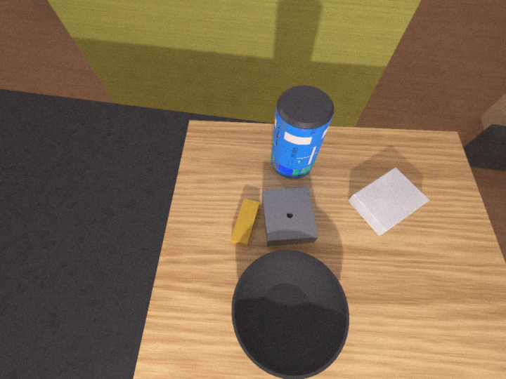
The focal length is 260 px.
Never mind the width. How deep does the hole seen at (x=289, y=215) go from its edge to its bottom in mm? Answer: 13
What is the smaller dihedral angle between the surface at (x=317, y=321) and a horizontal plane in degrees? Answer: 30
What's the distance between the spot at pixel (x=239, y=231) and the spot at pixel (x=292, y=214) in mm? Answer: 73
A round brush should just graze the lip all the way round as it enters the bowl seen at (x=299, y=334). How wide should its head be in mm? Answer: 118
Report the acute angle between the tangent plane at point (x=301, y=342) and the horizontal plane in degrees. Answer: 29
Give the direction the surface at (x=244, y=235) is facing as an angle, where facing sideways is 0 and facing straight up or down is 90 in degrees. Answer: 90
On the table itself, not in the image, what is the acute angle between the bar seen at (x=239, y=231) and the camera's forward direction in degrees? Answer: 16
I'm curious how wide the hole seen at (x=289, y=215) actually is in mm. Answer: 8
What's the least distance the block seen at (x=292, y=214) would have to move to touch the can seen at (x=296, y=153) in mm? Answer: 26
